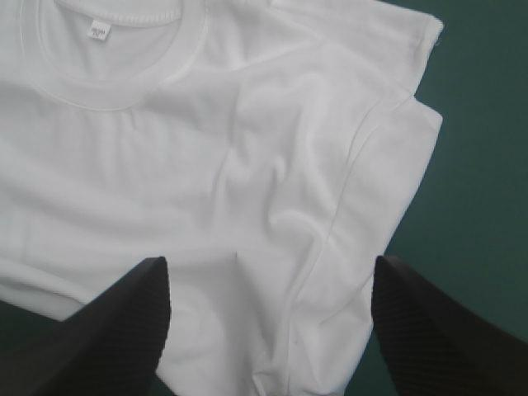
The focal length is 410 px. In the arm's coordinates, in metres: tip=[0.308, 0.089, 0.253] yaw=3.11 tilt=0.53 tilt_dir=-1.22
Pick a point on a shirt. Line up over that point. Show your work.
Shirt: at (207, 148)
Where the gripper would land: (314, 255)
Offset right in the picture: about -0.081 m
Offset up in the picture: about 0.077 m
Picture right, in the arm's axes = (cos(yaw), sin(yaw)) = (cos(3.11), sin(3.11)) = (-1.000, 0.032)
Picture up, in the arm's axes = (-sin(yaw), cos(yaw)) = (-0.032, -1.000)
Move = offset right * picture right + offset up * picture up = -0.081 * (-1.000, 0.032) + 0.077 * (-0.032, -1.000) = (0.079, -0.080) m
Target = tip + move = (0.308, 0.089) + (0.079, -0.080) = (0.387, 0.009) m
Length of the move = sqrt(0.079^2 + (-0.080)^2) = 0.112 m
Already lined up (within 0.02 m)? 0.112 >= 0.02, so no
